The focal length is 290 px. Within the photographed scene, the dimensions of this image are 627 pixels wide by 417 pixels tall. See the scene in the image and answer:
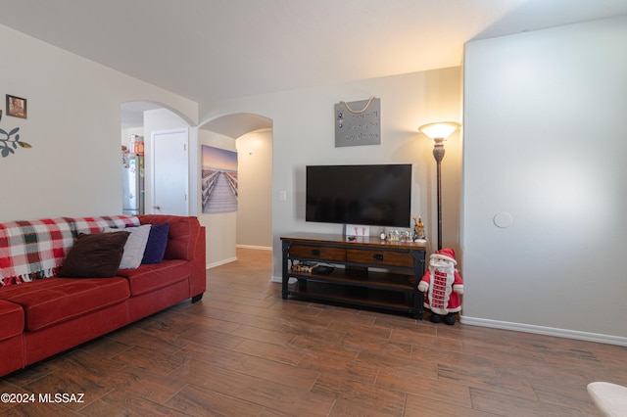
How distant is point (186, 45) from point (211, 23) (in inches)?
19.2

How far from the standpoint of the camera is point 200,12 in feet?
7.00

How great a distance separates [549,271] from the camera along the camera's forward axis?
7.82 ft

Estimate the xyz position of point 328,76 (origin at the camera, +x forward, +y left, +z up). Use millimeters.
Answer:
(3275, -172, 1493)

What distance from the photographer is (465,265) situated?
2.61 meters

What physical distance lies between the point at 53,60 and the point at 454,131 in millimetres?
3877

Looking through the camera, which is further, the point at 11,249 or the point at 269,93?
the point at 269,93

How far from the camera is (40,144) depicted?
262cm

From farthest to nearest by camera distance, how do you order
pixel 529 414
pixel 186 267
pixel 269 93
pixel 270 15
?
pixel 269 93 → pixel 186 267 → pixel 270 15 → pixel 529 414

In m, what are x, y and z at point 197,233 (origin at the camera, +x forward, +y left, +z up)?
(3.09, 1.24, -0.27)

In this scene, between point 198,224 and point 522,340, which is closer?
point 522,340

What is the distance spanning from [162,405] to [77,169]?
98.8 inches

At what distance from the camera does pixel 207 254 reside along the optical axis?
4.50m

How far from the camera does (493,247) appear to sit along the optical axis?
8.29 feet

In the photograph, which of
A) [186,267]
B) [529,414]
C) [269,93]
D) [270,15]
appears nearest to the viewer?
[529,414]

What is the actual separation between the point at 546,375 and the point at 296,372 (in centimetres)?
159

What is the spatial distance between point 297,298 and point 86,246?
2.01 meters

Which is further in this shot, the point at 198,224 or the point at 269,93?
the point at 269,93

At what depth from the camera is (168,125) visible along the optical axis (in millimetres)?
4633

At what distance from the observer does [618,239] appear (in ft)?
7.33

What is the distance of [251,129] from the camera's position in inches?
200

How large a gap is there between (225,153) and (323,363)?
12.9ft

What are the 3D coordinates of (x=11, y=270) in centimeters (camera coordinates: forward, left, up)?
(215, 224, -46)
